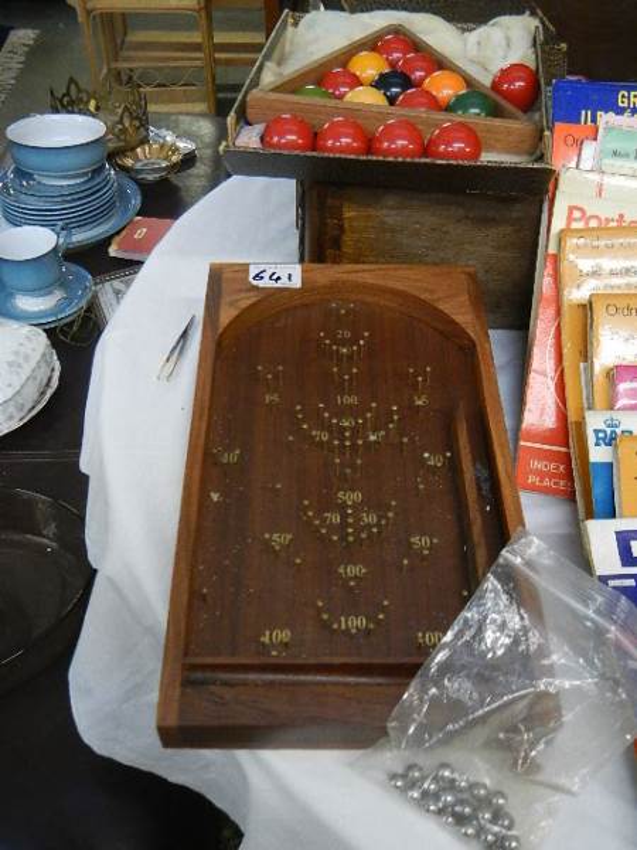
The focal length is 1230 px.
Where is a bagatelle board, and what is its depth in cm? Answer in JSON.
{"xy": [329, 503], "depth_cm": 92.0}
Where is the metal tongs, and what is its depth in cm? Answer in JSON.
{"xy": [174, 353], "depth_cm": 112.0}
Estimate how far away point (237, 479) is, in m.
0.934
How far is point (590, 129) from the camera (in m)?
0.999
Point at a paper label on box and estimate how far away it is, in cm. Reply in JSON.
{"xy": [275, 275], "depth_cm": 107.8}
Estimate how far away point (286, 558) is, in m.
0.887
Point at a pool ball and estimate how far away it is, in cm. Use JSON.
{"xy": [453, 142], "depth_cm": 106.8}
